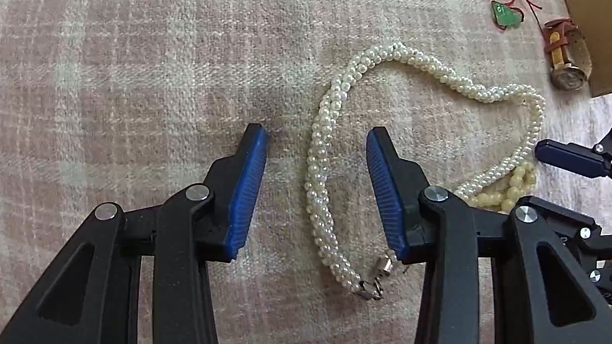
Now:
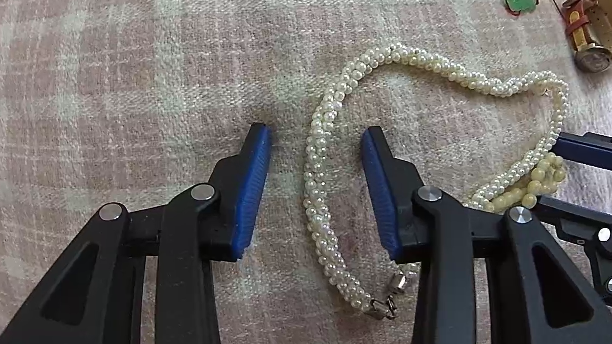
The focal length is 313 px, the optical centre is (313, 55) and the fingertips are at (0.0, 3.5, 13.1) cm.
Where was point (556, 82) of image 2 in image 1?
[534, 96]
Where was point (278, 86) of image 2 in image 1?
[288, 71]
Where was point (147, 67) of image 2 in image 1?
[158, 41]
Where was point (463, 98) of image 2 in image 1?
[451, 99]
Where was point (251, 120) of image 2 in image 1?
[256, 103]
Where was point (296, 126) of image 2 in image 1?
[303, 111]
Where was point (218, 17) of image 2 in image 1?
out of view
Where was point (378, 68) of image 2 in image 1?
[379, 64]
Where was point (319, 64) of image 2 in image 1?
[326, 55]
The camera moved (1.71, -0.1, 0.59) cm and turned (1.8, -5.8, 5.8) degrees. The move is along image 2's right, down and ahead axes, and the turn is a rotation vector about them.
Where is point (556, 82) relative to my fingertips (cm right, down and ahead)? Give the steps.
Same point in image 1: (534, 96)
Lens distortion: too large to triangulate
Depth by eye ≈ 13.4 cm
Right of the camera ≈ 13.4 cm
Down from the camera ≈ 1.5 cm
Offset = (right, down, depth) - fingertips = (13.4, 1.5, 13.4) - (0.0, 3.5, 13.1) = (13.4, -2.0, 0.3) cm
Would closing now pinch that exact spot? no
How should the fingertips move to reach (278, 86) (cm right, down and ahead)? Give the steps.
Same point in image 1: (288, 71)
Lens distortion: small
Without the rotation = (288, 71) rotated by (-1.8, 5.8, -5.8) degrees = (322, 82)
Disparity in x = 322 - 278 = 44 px
Pixels from centre = 322 - 313 = 9 px
Depth = (focal length · move right - pixels from centre · move ahead) / disparity = (313 · 1.71 - 9 · 0.59) / 44 = (535.23 - 5.31) / 44 = 529.92 / 44 = 12.0 cm
Right of the camera = (x - centre x) · depth / focal length = (278 - 313) · 12.0 / 313 = -1.3 cm
Down from the camera = (y - centre y) · depth / focal length = (86 - 55) · 12.0 / 313 = 1.2 cm
Offset = (right, down, depth) - fingertips = (-1.3, 1.2, 12.0) - (0.0, 3.5, 13.1) = (-1.3, -2.3, -1.1) cm
Would closing now pinch that exact spot? no
